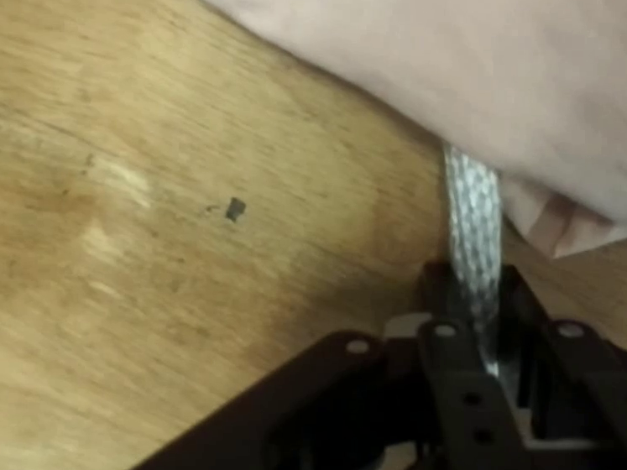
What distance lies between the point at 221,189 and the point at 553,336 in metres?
0.092

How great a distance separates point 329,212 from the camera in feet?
0.548

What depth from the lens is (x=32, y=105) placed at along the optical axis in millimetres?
166

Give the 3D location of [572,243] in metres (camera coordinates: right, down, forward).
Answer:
(0.068, 0.002, 0.158)

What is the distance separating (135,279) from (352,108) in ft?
0.249

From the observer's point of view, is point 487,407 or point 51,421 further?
point 51,421

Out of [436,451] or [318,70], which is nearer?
[436,451]

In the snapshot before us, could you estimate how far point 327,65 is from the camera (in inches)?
5.84

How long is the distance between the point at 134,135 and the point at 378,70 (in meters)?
0.067

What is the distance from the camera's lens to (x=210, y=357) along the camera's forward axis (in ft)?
0.588

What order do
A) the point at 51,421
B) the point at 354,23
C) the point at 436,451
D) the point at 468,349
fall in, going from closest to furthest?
the point at 436,451 < the point at 468,349 < the point at 354,23 < the point at 51,421

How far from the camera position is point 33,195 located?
17.1cm

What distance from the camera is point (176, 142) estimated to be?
0.542 feet

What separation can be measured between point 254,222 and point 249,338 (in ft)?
0.111

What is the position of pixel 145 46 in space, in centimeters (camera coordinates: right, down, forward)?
(-4.3, -4.8, 16.0)

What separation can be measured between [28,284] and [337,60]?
10.6cm

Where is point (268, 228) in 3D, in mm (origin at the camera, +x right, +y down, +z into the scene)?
(-12, -2, 169)

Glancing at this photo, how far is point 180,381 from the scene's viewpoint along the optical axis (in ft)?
0.596

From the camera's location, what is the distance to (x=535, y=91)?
0.448 ft

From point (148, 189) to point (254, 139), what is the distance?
3.2cm

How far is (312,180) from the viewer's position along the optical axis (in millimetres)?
165

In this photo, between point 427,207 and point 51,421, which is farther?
point 51,421

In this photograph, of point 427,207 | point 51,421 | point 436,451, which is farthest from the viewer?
point 51,421
